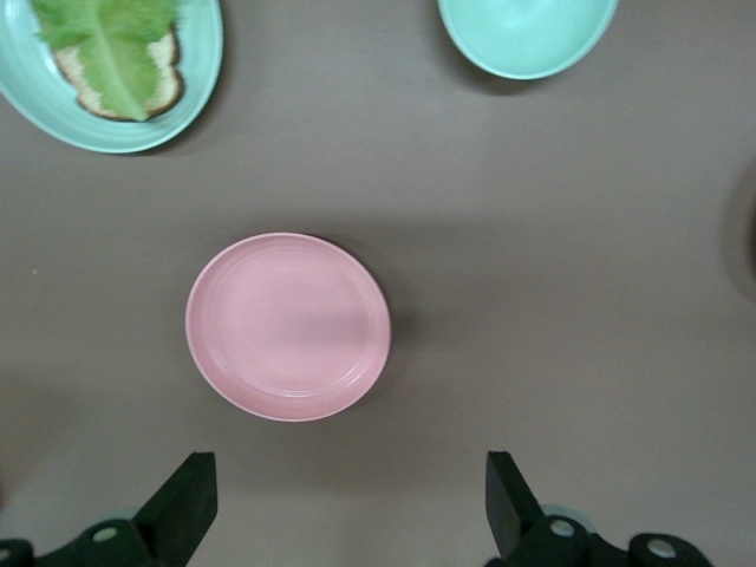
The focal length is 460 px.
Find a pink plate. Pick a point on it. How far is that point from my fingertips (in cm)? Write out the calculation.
Where the fingertips would meet: pixel (353, 461), depth ≈ 16.4 cm
Pink plate: pixel (289, 327), depth ≈ 46.7 cm
Forward = object depth - fingertip depth = 46.7 - 16.4 = 30.3 cm
Right of the fingertips ≈ -8.3 cm
Down from the fingertips ≈ -2.2 cm
Distance = √(forward² + right² + down²) = √(30.3² + (-8.3)² + (-2.2)²) = 31.5 cm
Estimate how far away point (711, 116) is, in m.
0.413
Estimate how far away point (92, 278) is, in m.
0.452
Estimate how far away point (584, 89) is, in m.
0.406
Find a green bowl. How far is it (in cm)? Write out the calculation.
Pixel: (523, 40)
Edge pixels: (453, 40), (598, 40)
Apparent span = 598 - 453 = 145 px
True span ≈ 11.1 cm
Distance from the camera = focal length · true span / apparent span = 460 · 11.1 / 145 = 35.2 cm
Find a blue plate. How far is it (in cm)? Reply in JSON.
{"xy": [32, 83], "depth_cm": 38.7}
